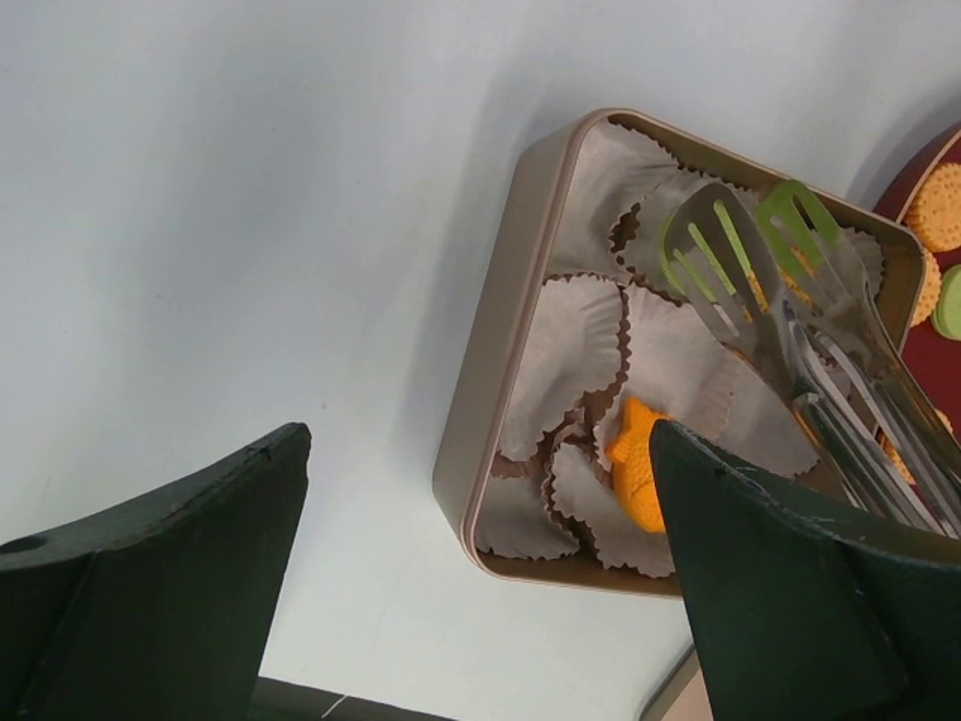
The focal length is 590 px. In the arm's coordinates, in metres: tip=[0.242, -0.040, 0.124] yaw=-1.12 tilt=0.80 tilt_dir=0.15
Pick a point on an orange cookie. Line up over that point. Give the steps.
Orange cookie: at (933, 218)
Going straight down, the gripper lands at: (406, 375)
Offset right in the image ≈ 0.286 m
Offset up in the image ≈ 0.074 m
Image right, in the arm's axes = (cos(yaw), sin(yaw)) = (cos(-1.12), sin(-1.12)) = (0.436, -0.900)
Image up, in the arm's axes = (-sin(yaw), cos(yaw)) = (0.900, 0.436)
Move = offset right × image right + offset up × image up = 0.286 × (0.436, -0.900) + 0.074 × (0.900, 0.436) = (0.191, -0.225) m
Goal = tip + move = (0.242, -0.040) + (0.191, -0.225) = (0.433, -0.265) m
Distance to move = √(0.191² + (-0.225)²) = 0.295 m
Already lined up (within 0.02 m)? 0.295 ≥ 0.02, so no
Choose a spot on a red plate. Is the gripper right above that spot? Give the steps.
Red plate: at (933, 356)
Going straight down, the gripper lands at: (406, 375)
Offset right in the image ≈ 0.314 m
Offset up in the image ≈ -0.004 m
Image right, in the arm's axes = (cos(yaw), sin(yaw)) = (cos(-1.12), sin(-1.12)) = (0.436, -0.900)
Image up, in the arm's axes = (-sin(yaw), cos(yaw)) = (0.900, 0.436)
Move = offset right × image right + offset up × image up = 0.314 × (0.436, -0.900) + (-0.004) × (0.900, 0.436) = (0.133, -0.284) m
Goal = tip + move = (0.242, -0.040) + (0.133, -0.284) = (0.375, -0.324) m
Distance to move = √(0.133² + (-0.284)²) = 0.314 m
Lined up (within 0.02 m)? 0.314 ≥ 0.02, so no
